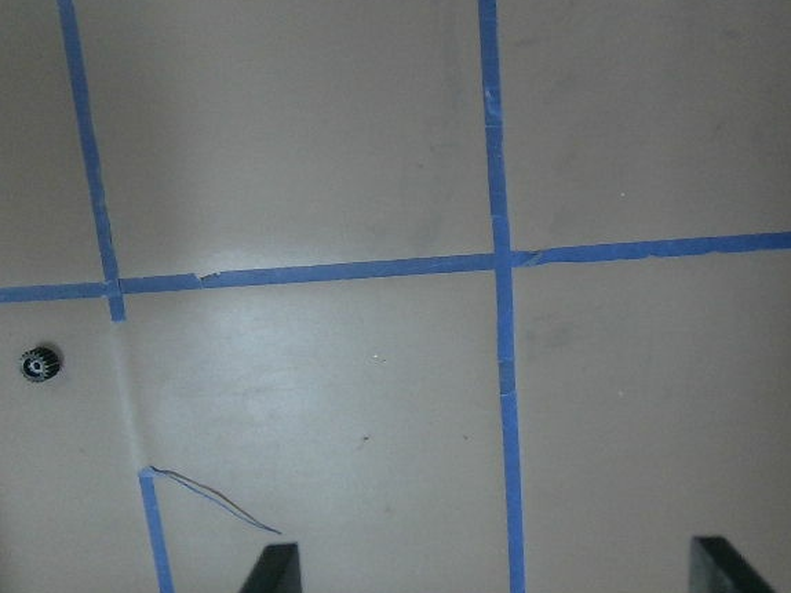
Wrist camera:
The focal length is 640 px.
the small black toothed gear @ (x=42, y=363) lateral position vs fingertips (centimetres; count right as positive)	-27.2
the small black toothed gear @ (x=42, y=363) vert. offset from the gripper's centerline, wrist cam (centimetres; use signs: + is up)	0.9
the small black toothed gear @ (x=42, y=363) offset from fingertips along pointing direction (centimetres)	25.3
